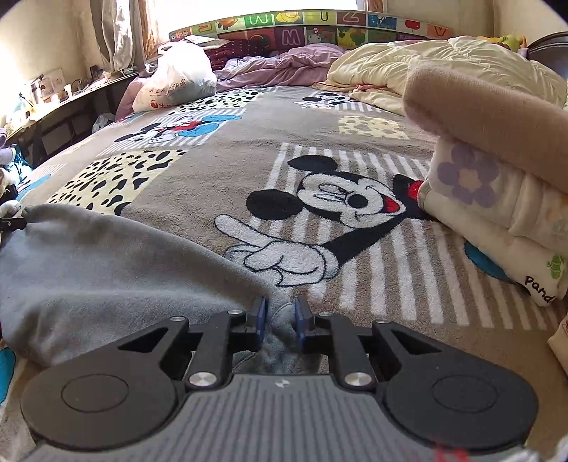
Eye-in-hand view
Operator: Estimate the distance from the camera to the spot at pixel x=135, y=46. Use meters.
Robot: About 1.248 m.
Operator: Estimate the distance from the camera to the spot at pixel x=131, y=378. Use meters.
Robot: About 0.051 m.
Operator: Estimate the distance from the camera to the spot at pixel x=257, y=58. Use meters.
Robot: About 1.029 m.
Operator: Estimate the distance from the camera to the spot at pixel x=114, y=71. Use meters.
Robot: About 1.273 m.
